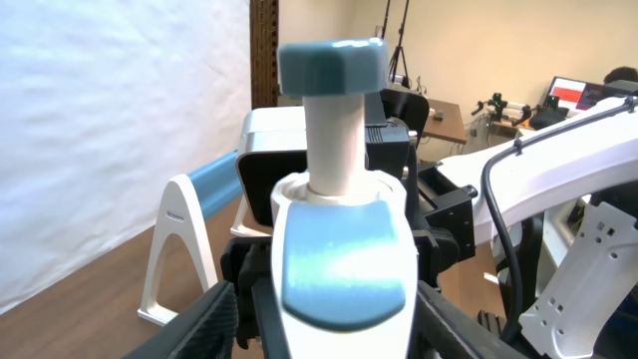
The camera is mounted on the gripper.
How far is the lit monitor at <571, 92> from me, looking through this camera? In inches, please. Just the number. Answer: 114
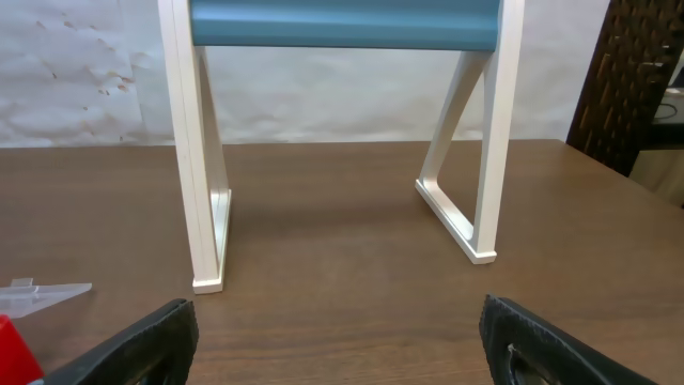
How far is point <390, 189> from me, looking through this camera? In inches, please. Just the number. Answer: 20
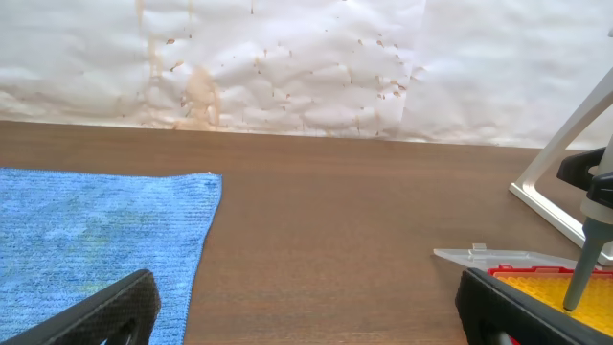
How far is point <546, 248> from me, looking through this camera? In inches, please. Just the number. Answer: 15
